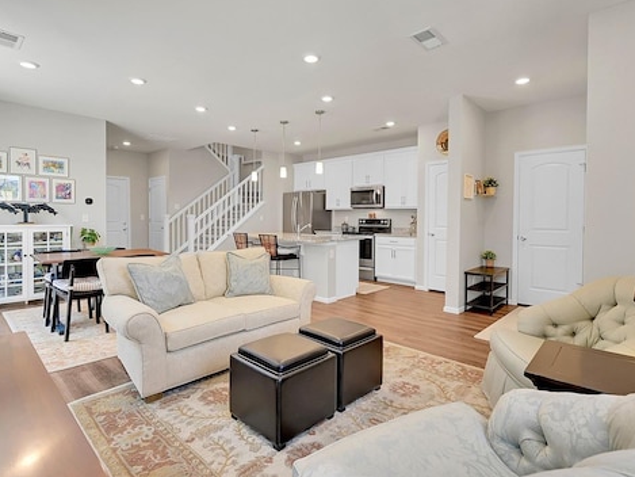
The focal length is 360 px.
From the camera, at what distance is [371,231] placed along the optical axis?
7.09 metres

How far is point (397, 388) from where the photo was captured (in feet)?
8.62

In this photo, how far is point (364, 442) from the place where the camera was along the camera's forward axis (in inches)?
45.3

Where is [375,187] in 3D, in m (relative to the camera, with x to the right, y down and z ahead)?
(1.10, -0.97, 6.74)

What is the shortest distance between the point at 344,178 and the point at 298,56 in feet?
13.3

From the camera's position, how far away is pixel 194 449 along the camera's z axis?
1928 mm

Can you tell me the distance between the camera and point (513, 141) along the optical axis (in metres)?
4.97

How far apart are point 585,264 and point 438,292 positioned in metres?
3.05

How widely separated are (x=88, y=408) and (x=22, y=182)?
4137 mm

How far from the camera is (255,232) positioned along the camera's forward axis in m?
8.00

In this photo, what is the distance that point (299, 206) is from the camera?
7918 mm

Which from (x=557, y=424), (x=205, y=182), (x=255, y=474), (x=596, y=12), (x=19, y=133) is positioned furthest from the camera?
(x=205, y=182)

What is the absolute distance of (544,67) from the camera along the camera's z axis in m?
3.57

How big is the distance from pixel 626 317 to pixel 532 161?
3.37 m

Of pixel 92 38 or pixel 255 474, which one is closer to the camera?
pixel 255 474

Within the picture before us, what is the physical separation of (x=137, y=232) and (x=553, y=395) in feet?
28.3

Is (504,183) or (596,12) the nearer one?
(596,12)

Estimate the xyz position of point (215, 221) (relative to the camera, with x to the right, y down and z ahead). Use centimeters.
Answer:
(-218, -37, 759)

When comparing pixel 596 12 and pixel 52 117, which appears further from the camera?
pixel 52 117

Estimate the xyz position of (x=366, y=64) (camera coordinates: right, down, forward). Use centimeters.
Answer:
(48, -173, 348)

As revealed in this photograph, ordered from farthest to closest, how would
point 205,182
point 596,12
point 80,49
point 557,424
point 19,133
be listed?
point 205,182, point 19,133, point 80,49, point 596,12, point 557,424

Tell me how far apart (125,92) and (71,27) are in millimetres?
1552

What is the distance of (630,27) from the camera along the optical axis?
8.29 ft
